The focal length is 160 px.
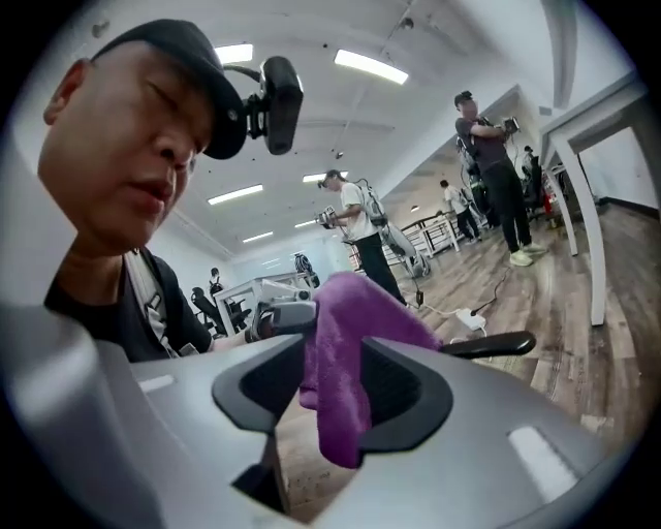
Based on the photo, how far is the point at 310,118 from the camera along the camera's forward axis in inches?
91.19

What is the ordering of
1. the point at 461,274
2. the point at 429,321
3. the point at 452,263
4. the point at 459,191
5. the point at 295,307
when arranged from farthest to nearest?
1. the point at 459,191
2. the point at 452,263
3. the point at 461,274
4. the point at 429,321
5. the point at 295,307

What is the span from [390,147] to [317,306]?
183.57 inches

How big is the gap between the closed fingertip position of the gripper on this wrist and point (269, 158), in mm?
4143

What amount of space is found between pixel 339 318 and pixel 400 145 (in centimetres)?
451.0

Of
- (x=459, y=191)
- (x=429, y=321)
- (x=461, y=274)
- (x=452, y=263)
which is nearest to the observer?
(x=429, y=321)

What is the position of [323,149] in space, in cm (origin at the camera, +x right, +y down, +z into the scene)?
(-26.4, -275.7, 340.6)

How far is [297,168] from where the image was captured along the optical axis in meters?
3.824

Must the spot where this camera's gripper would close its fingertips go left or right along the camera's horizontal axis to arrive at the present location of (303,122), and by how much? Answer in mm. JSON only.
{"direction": "left", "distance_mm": 580}

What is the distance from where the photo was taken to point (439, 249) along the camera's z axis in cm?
359.0

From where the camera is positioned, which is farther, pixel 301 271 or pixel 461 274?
pixel 301 271

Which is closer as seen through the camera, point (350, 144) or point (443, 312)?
point (443, 312)

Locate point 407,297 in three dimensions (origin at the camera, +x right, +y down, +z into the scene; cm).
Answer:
(81.5, 41.3, 162.5)

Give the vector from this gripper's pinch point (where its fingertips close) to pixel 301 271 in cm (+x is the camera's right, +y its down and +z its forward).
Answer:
(-66.4, 17.2, 298.9)

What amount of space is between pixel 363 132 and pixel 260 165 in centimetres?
254.1

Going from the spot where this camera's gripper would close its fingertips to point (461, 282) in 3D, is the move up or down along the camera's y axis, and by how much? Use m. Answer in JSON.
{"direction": "down", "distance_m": 0.170}

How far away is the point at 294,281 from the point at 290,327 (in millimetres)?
1743

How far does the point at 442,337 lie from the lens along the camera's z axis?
714 millimetres

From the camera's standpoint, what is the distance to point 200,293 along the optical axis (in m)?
1.592

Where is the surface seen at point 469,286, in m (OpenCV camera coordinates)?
(1.189, 0.235, 1.114)

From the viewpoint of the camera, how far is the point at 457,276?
149.3 centimetres

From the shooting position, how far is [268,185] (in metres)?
3.981

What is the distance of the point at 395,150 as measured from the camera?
132.97 inches

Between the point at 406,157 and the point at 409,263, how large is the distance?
9.126ft

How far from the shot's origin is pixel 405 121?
272.6 centimetres

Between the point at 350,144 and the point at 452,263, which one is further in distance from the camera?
the point at 350,144

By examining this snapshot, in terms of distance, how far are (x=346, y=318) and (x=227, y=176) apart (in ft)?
14.294
